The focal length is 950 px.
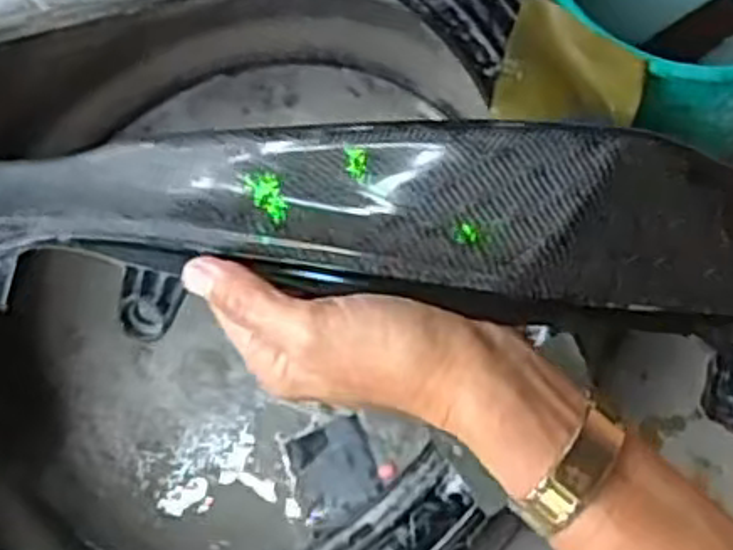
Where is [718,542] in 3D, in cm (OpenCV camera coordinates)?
(13.9, 10.5, 36.8)

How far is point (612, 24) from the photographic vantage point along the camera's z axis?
101.5 cm

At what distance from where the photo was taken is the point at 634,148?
1.216 ft

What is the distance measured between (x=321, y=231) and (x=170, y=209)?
0.061 meters

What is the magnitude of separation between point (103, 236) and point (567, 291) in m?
0.189

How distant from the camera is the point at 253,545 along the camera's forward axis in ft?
2.931

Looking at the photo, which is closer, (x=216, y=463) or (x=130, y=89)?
(x=216, y=463)

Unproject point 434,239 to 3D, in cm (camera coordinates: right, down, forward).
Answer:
(2.9, -1.5, 38.9)

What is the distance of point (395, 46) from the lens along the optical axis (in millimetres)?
983

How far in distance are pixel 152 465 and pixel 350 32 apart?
46.2 centimetres

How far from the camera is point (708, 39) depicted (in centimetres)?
85.6

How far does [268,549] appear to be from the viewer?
0.888 metres

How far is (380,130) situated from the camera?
392 millimetres

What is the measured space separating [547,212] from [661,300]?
0.251 ft

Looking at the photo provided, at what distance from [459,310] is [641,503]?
0.103m

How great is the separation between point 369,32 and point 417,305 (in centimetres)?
67.0

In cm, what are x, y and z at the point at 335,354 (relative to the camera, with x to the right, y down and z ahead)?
(-1.0, 2.8, 36.6)

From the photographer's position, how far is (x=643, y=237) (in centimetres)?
39.5

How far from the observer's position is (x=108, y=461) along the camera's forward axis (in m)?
0.962
